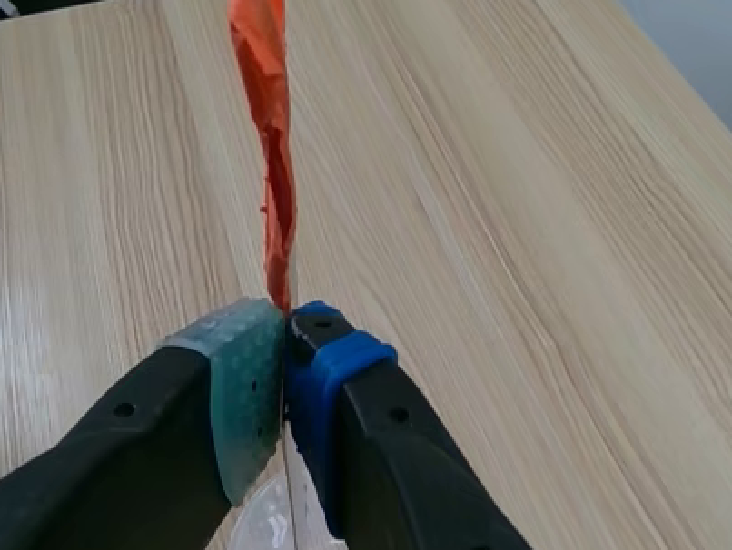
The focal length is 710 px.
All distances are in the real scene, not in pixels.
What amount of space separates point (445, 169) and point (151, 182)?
220 millimetres

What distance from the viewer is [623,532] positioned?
1.259 ft

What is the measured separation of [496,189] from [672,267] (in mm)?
134

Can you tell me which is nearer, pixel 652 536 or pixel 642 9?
pixel 652 536

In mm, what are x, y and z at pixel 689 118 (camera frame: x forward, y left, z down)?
(575, -258, -124)

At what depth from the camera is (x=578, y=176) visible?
0.538 meters

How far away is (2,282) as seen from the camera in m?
0.477

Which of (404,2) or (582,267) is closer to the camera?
(582,267)

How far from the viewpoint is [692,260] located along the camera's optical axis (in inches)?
19.43

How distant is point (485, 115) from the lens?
0.575 meters

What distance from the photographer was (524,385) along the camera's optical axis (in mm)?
435

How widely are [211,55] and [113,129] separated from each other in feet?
0.370

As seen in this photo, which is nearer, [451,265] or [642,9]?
[451,265]

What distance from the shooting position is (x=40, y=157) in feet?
1.787

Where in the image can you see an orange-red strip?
[264, 98]

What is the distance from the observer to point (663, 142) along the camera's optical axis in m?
0.560

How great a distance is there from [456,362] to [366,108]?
238 mm

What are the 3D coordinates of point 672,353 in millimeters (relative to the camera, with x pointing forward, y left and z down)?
(450, -194, 50)
